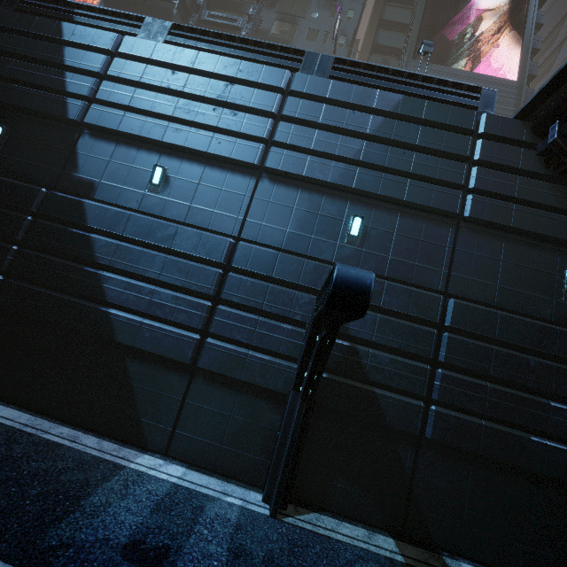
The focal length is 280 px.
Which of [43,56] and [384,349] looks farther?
[43,56]

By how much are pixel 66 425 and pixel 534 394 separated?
11971 millimetres

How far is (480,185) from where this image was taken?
817 cm

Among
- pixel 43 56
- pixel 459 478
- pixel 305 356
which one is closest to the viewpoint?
pixel 305 356

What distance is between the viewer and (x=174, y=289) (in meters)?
8.00

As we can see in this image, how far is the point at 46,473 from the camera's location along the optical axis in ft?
17.5

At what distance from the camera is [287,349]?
7.38 m

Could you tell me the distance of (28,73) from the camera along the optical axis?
9.38 metres

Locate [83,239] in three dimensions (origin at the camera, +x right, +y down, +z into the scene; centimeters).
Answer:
(-574, -126, 814)

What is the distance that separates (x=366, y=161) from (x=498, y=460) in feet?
27.7

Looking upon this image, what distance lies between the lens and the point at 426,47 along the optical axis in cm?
1288

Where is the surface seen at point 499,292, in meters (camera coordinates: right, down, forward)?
(5.90, 0.25, 7.75)

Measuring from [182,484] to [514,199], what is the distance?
11.3 m

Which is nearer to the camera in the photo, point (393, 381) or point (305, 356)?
point (305, 356)

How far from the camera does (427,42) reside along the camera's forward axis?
13.0 m

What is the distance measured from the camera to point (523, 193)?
8086 mm

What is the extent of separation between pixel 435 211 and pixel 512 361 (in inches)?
173

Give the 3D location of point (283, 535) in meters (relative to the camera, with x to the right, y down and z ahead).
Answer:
(0.01, 4.95, 5.56)

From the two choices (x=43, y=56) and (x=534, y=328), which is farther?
(x=43, y=56)

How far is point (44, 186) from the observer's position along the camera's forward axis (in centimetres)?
893

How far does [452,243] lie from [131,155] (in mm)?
10025

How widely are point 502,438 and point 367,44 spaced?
50.5 m

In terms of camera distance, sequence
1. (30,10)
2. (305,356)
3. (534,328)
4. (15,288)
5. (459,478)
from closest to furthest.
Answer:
(305,356) < (459,478) < (534,328) < (15,288) < (30,10)
